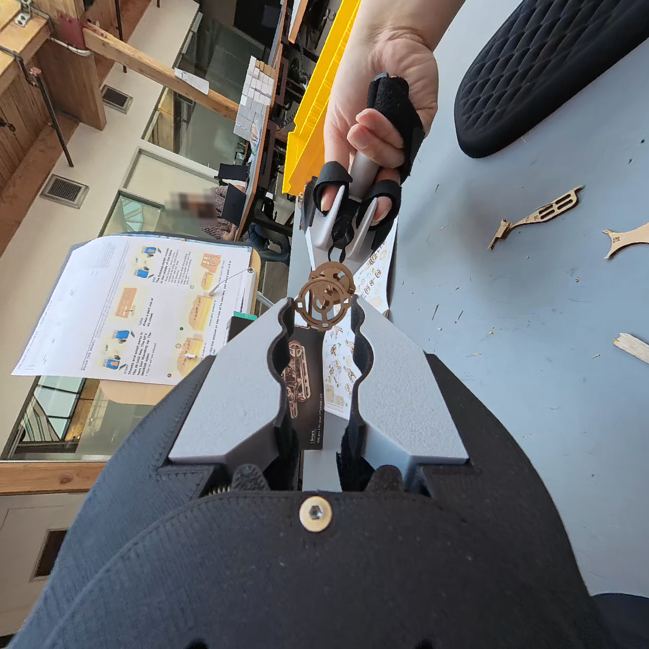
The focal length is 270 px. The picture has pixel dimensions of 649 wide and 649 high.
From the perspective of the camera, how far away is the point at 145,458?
0.208ft

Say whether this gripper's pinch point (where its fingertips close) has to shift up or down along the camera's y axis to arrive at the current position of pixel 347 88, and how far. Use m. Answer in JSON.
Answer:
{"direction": "up", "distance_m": 0.164}

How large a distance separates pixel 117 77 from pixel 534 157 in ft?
23.746

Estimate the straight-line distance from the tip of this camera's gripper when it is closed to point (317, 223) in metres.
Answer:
0.111

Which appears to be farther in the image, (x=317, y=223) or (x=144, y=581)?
(x=317, y=223)

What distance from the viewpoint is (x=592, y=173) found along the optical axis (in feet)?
0.622

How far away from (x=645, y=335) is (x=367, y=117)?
211mm

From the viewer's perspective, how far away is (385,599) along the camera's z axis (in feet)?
0.134

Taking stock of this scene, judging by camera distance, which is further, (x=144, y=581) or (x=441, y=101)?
(x=441, y=101)

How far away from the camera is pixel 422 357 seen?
0.303ft

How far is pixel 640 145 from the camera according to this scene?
17.0 cm

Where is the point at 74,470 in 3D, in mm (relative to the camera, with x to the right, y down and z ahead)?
(-1858, 1083, 2021)

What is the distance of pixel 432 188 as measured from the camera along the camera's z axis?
0.330m

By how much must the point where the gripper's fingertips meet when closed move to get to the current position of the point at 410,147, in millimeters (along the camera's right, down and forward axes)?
(67, -123, 58)

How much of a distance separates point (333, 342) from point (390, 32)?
0.337 m

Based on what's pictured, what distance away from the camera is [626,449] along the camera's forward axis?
150mm

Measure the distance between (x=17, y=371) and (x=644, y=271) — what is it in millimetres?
837

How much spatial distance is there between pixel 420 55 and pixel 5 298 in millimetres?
4765

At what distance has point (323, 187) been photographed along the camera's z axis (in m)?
0.219

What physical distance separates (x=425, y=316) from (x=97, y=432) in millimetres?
4580

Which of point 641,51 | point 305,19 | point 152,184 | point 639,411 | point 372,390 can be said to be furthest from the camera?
point 152,184

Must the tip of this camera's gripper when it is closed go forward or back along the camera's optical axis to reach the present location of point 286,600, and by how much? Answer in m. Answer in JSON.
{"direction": "back", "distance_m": 0.112}

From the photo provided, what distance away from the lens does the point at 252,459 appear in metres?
0.068

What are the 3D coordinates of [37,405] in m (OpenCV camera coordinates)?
(-3.385, 0.953, 3.206)

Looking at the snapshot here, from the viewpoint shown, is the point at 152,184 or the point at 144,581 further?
the point at 152,184

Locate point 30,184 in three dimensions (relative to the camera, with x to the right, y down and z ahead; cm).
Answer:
(-388.8, -185.1, 360.6)

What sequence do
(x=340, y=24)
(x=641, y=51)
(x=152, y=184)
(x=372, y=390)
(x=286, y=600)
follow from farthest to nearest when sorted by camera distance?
(x=152, y=184) → (x=340, y=24) → (x=641, y=51) → (x=372, y=390) → (x=286, y=600)
